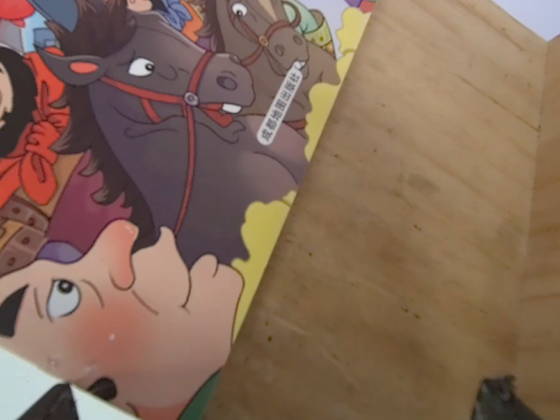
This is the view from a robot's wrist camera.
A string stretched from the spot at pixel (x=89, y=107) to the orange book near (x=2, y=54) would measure 1.0 in.
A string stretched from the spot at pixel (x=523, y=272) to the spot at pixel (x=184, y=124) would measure 4.9 in.
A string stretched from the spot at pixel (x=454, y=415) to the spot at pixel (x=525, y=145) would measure 4.0 in.
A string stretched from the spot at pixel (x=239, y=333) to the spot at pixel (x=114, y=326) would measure 1.2 in.
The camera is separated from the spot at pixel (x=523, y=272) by 6.1 in.
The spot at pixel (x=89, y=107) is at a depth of 4.5 in.
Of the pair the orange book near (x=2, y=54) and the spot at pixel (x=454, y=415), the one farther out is the spot at pixel (x=454, y=415).
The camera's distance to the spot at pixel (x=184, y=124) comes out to 4.8 in.
